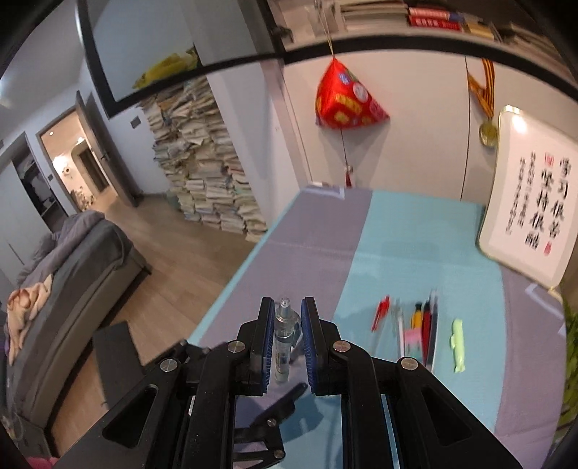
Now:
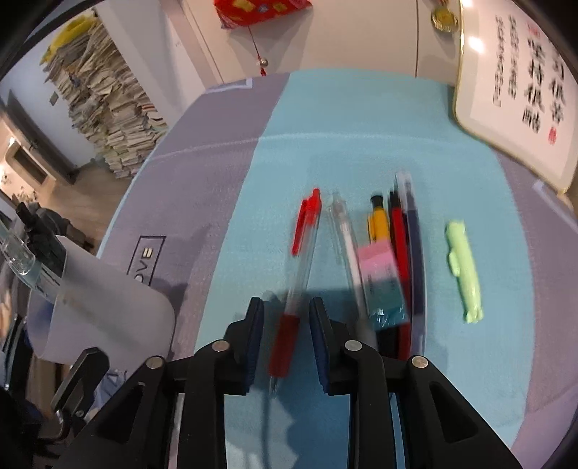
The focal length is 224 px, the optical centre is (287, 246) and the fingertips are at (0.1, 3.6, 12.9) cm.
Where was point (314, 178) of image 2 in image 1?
[386, 288]
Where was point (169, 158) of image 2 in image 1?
[283, 247]
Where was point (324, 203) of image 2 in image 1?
[390, 304]
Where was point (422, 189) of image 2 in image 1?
[445, 300]
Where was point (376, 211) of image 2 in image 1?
[416, 312]
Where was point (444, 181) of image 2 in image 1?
[459, 294]
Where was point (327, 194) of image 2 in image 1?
[393, 300]
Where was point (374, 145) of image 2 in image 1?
[423, 270]
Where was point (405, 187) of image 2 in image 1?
[434, 300]
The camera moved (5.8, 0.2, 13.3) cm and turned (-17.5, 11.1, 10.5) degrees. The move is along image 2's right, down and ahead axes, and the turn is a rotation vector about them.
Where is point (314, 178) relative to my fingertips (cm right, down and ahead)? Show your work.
Match in image 1: (386, 288)
Lens distortion: too large to triangulate
Depth by eye ≈ 16.8 cm
Right of the camera ≈ 2.1 cm
Down from the camera ≈ -5.3 cm
Offset = (right, down, depth) − fingertips = (2.1, -5.3, 16.8) − (0.1, 3.6, 12.9) = (2.0, -8.9, 3.9) cm
If I closed now, would that point be between the fingertips? no
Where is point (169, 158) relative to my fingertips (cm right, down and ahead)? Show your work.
Match in image 1: (283, 247)
Lens distortion: too large to triangulate
Depth by eye ≈ 23.2 cm
Right of the camera ≈ -14.5 cm
Down from the camera ≈ -10.8 cm
Offset = (right, down, depth) − fingertips = (-14.5, -10.8, 23.2) − (0.1, 3.6, 12.9) = (-14.6, -14.4, 10.3) cm
If I closed now, would that point be between the fingertips? no
